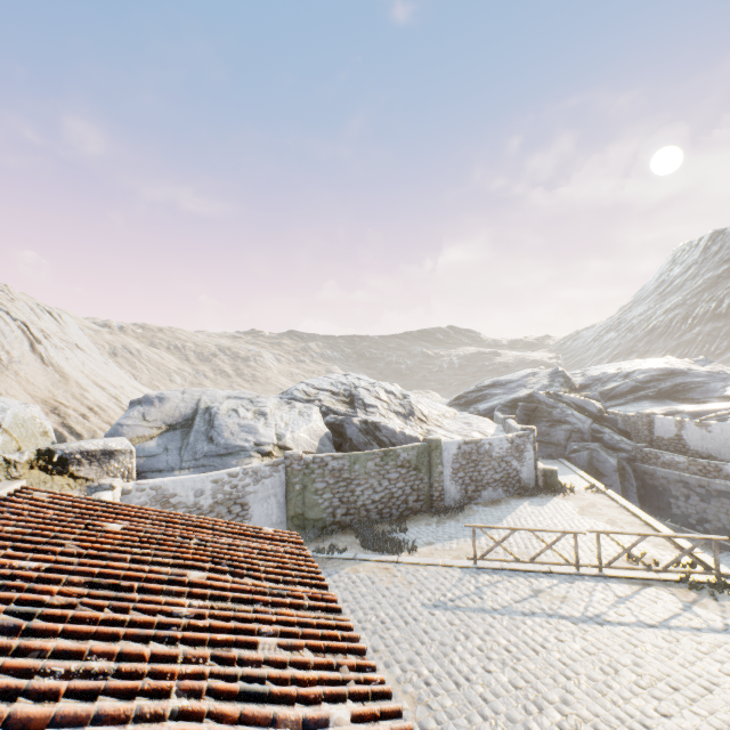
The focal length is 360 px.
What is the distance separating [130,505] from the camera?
5641 millimetres

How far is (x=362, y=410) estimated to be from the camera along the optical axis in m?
23.2

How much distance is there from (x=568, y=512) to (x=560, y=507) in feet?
2.34

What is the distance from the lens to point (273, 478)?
13648 mm

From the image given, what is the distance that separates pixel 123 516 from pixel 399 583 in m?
8.05

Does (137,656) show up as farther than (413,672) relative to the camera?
No

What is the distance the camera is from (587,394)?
3325cm

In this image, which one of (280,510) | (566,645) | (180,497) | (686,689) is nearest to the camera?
(686,689)

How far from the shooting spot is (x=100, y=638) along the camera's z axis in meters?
2.85

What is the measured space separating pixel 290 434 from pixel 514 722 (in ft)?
39.2

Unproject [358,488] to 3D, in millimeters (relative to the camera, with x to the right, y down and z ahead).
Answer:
(-257, 5070, 14953)

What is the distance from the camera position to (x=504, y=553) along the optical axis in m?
12.1

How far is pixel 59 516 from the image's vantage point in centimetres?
468

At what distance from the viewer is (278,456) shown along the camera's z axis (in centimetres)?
1530

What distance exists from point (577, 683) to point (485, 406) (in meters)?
27.5

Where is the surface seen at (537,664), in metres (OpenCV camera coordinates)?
(3.49, 6.04, 7.37)

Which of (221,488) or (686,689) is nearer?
(686,689)

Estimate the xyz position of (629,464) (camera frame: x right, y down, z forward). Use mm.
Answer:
(17136, 6477, 23688)

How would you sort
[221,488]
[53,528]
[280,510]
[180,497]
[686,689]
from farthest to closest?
[280,510] > [221,488] > [180,497] > [686,689] > [53,528]

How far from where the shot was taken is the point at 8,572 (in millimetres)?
3262

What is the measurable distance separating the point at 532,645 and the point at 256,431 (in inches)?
465

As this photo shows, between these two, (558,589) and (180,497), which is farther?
(180,497)

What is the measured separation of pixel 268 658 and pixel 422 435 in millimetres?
17926
